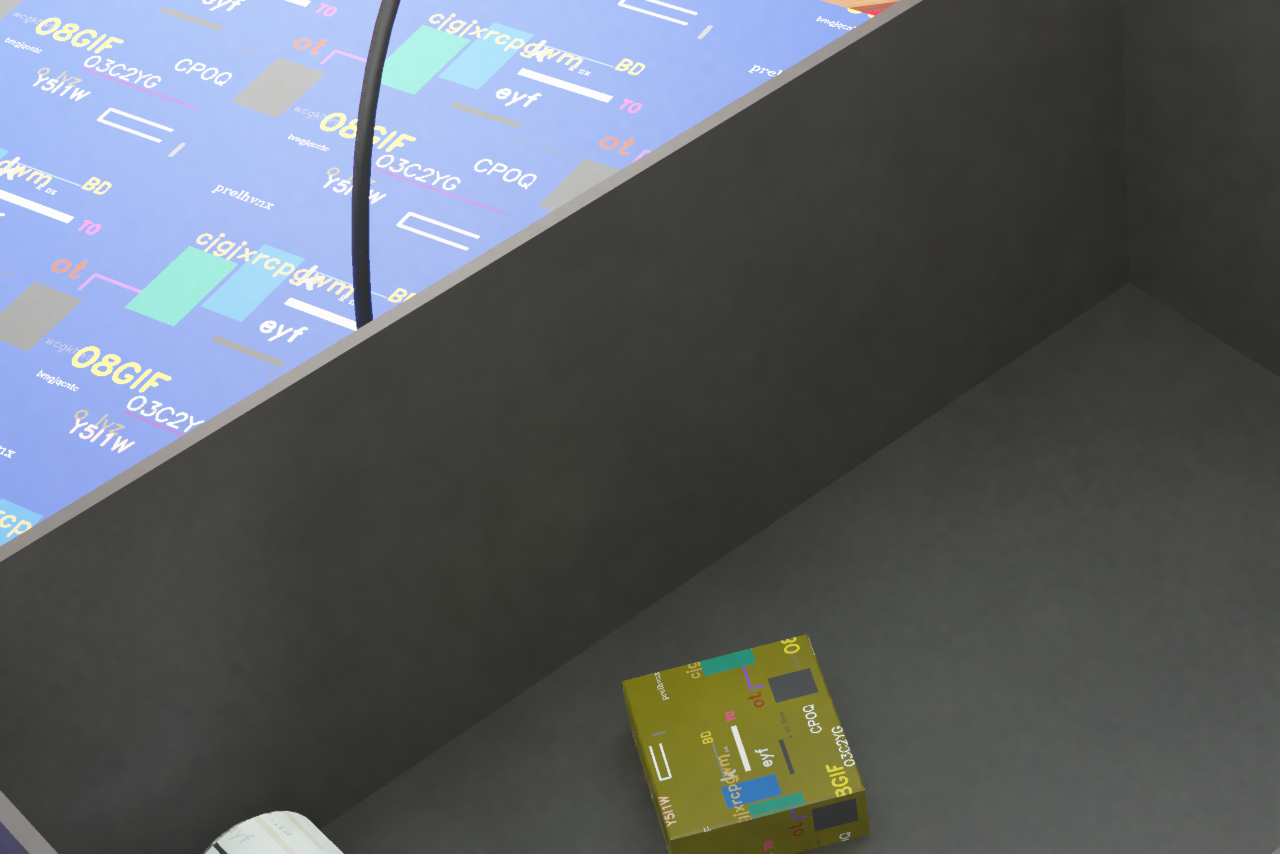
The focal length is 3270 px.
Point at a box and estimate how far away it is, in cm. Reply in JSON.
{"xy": [747, 753], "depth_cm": 126.7}
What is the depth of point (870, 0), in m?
2.27
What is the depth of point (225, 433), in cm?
116.0
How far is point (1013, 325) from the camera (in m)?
1.44
